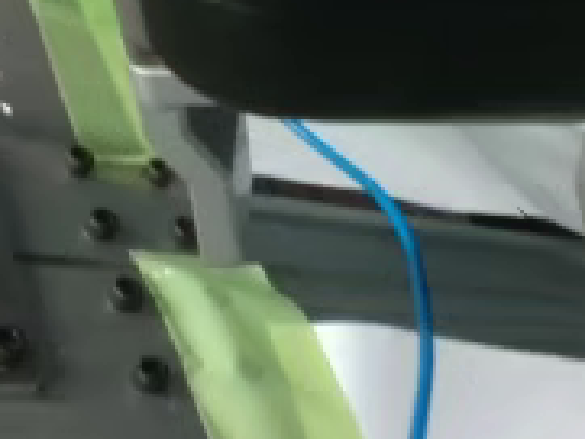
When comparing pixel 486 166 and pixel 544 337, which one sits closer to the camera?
pixel 544 337

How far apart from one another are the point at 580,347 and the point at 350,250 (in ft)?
0.386

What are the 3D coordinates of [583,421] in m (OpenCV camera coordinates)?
(0.112, 0.078, 0.374)

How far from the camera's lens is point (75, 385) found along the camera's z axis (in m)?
0.263

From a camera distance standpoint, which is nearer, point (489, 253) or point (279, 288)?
point (279, 288)

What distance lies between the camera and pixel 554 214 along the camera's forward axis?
51.2cm

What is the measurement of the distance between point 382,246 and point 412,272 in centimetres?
1.8

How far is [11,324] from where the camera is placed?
26.4 cm

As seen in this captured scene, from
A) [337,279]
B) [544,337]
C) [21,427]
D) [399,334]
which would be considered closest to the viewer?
[21,427]

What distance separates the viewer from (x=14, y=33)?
375mm

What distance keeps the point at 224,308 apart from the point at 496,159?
27.1 cm

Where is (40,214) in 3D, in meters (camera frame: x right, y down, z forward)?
(-0.077, -0.002, 0.306)

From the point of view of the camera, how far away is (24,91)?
1.149 ft

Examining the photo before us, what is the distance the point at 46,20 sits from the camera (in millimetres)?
393

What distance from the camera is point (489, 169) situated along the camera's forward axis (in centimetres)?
51.5

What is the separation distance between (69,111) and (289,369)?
12.7 cm

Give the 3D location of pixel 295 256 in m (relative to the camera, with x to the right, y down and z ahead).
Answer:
(0.001, 0.014, 0.371)

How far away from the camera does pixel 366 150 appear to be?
454mm

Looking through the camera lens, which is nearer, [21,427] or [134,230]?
[21,427]

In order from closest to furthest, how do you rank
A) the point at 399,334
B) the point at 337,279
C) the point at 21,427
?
the point at 21,427 < the point at 399,334 < the point at 337,279

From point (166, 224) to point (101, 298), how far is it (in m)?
0.048

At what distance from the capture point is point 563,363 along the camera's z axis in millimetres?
401
